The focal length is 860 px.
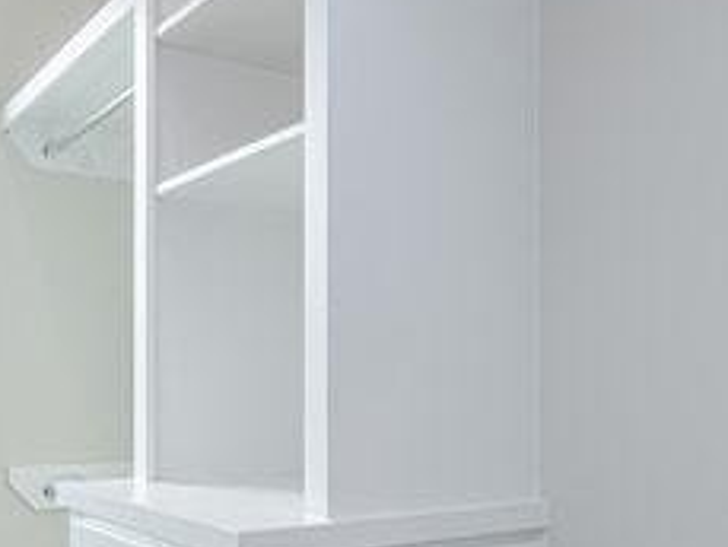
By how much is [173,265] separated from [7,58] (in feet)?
4.16

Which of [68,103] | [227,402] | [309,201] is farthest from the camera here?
[68,103]

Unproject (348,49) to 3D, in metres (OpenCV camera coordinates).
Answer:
(-0.03, -0.27, 1.16)

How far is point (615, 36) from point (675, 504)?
0.63 meters

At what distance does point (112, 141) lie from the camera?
98.6 inches

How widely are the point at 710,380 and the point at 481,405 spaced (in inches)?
11.7

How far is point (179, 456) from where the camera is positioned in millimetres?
1441

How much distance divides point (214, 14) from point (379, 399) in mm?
716

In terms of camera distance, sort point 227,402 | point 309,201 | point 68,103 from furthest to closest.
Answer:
point 68,103 → point 227,402 → point 309,201

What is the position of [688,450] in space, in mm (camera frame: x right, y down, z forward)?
(408, 232, 1110)

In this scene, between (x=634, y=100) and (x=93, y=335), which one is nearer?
(x=634, y=100)

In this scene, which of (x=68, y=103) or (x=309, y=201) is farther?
(x=68, y=103)

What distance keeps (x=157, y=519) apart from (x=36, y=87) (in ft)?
4.65

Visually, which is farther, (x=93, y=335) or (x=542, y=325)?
(x=93, y=335)

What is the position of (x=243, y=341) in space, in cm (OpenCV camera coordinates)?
(-22, 13, 155)

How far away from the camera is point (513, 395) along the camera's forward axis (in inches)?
50.1

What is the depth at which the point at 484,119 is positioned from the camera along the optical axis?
51.0 inches

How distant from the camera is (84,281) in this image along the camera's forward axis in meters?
2.45

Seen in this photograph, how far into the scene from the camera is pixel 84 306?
2.44 m

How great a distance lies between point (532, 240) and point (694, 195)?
0.25 m

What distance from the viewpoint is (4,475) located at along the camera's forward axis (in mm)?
2224

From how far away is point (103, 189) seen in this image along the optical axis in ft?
8.26

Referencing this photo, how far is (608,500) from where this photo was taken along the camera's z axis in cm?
118
